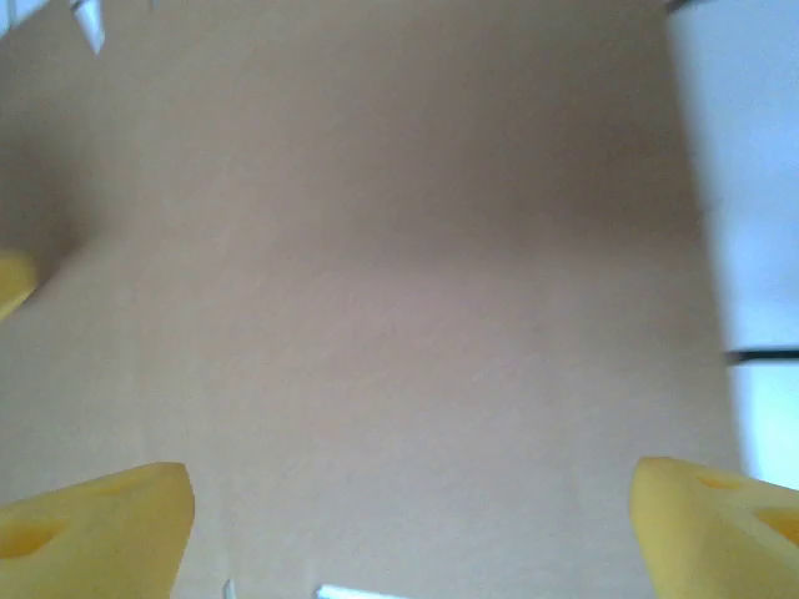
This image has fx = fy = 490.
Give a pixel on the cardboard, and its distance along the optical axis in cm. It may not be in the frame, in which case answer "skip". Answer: (375, 250), 18.6 centimetres
